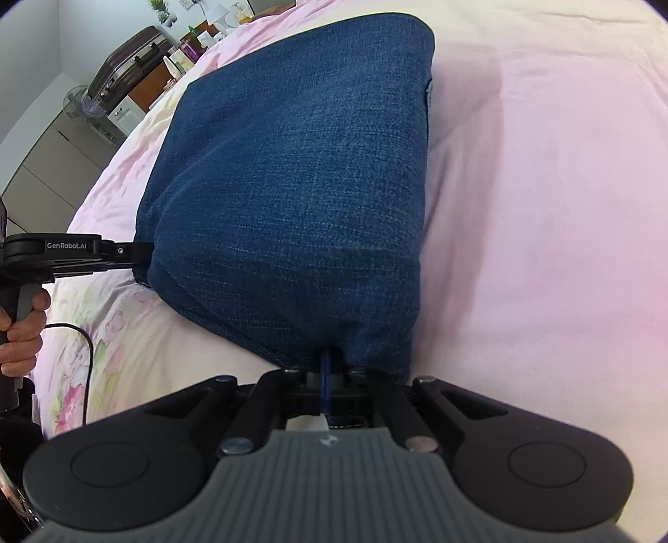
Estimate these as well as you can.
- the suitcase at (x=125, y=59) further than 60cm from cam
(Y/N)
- Y
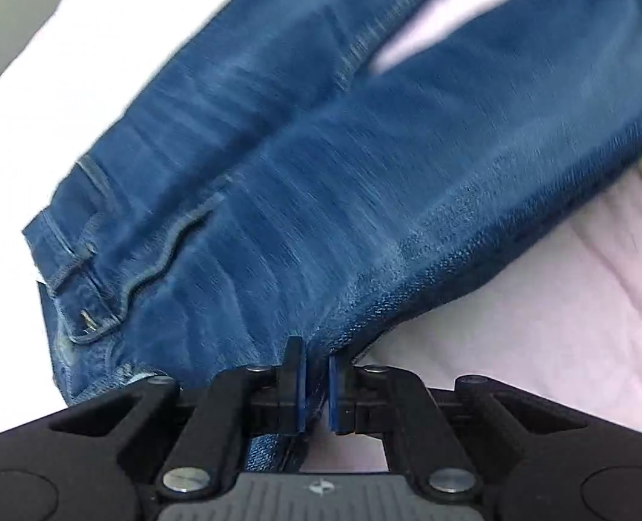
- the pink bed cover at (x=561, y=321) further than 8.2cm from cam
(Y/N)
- Y
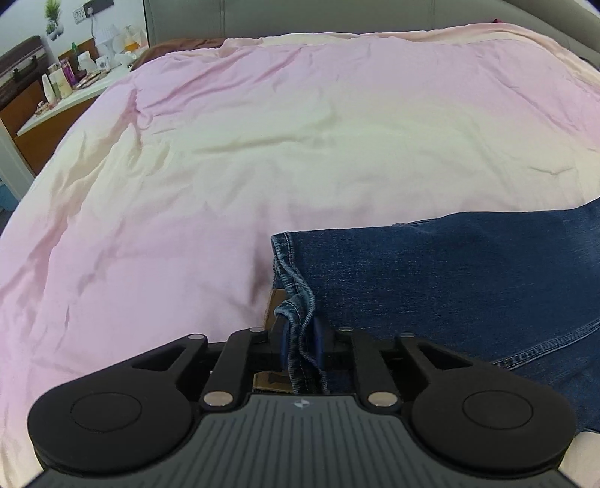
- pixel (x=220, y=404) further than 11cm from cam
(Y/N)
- N
